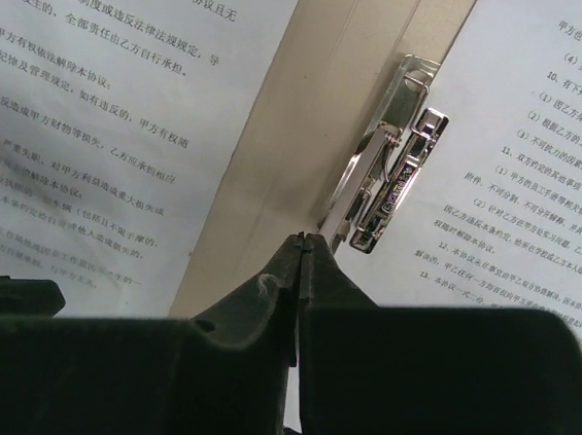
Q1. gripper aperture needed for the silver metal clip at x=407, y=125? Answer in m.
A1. 0.027m.

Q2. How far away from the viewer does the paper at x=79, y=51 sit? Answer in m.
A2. 0.170m.

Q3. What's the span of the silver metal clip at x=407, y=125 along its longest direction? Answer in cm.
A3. 8.1cm.

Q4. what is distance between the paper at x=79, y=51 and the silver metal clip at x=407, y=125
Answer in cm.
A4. 13.0cm.

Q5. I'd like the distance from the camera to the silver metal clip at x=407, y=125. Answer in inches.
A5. 7.0in.

